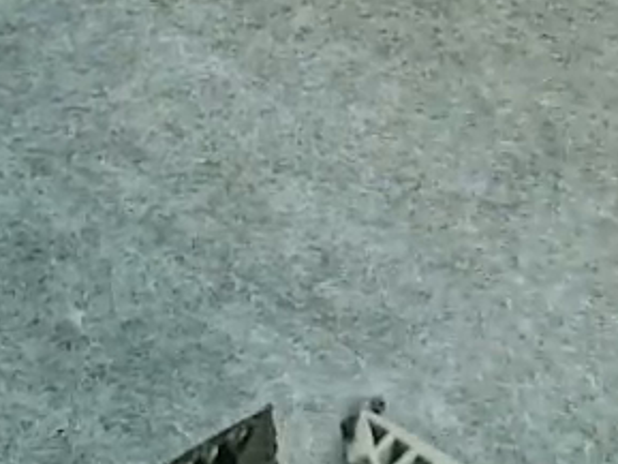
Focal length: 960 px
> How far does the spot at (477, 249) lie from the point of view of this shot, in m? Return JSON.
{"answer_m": 0.245}
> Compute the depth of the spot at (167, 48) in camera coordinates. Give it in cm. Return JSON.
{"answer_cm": 27.1}
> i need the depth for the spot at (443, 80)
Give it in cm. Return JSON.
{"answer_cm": 27.2}
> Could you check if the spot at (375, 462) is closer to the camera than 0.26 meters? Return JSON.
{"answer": true}
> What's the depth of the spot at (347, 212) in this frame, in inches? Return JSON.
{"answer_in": 9.7}
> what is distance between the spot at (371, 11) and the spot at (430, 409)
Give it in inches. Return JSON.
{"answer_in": 4.8}
